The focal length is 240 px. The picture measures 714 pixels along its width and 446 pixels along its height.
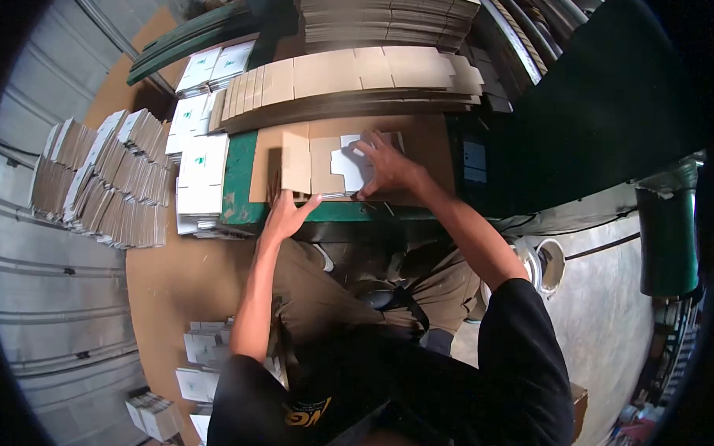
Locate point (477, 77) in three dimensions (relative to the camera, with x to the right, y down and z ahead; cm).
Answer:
(32.9, -39.0, 49.9)

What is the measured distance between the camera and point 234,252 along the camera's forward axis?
111.6 centimetres

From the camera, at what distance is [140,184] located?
91.2 cm

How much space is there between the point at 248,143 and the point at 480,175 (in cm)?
62.1

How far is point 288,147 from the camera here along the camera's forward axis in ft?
1.579

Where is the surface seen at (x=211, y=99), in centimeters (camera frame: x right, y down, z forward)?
(-51.2, -44.1, 65.0)

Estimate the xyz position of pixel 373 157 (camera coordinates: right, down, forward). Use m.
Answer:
(0.035, -0.134, 0.475)

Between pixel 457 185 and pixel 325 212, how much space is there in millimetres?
332

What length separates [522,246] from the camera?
87.9cm

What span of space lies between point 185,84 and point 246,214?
63.1 centimetres

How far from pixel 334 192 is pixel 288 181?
103 millimetres

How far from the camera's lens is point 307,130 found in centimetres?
57.9

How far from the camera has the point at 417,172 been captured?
1.403ft

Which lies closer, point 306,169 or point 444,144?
point 306,169

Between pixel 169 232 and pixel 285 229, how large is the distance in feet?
3.797

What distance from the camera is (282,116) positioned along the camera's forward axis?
53.9 cm

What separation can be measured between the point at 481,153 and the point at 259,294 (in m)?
0.618

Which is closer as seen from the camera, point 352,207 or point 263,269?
point 263,269

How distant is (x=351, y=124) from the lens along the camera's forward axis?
580 mm

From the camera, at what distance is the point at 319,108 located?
0.517 metres

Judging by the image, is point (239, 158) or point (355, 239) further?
point (355, 239)

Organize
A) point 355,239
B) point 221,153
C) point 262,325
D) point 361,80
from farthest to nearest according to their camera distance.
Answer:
point 355,239 > point 221,153 > point 361,80 > point 262,325

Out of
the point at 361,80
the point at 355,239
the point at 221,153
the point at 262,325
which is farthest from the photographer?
the point at 355,239
